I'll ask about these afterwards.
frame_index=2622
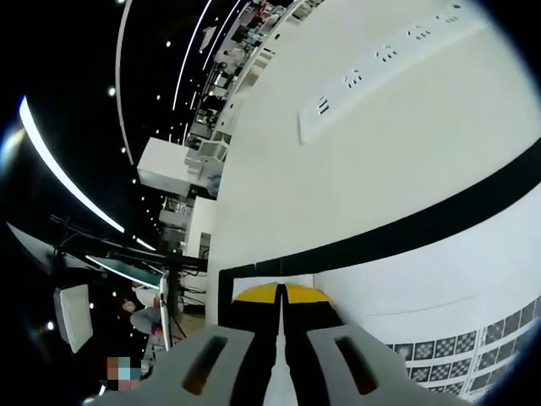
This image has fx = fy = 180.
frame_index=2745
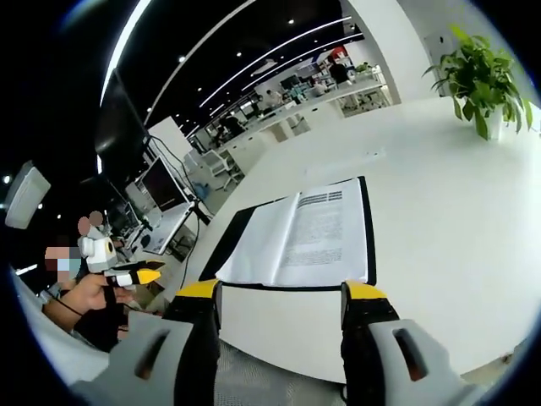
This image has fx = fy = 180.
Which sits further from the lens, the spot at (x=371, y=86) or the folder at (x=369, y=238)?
It would be the spot at (x=371, y=86).
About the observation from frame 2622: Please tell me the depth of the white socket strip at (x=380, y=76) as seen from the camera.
That's 0.089 m.
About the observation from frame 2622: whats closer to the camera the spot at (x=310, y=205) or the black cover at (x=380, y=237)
Pretty sure it's the black cover at (x=380, y=237).
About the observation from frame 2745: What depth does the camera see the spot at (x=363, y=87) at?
Looks like 1.812 m.
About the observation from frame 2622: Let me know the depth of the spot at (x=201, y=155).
I'd estimate 3.072 m.
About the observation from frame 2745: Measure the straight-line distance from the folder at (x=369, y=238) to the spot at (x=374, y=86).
I'd say 2.377 m.
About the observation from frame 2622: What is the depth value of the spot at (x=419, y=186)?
Estimated at 0.063 m.
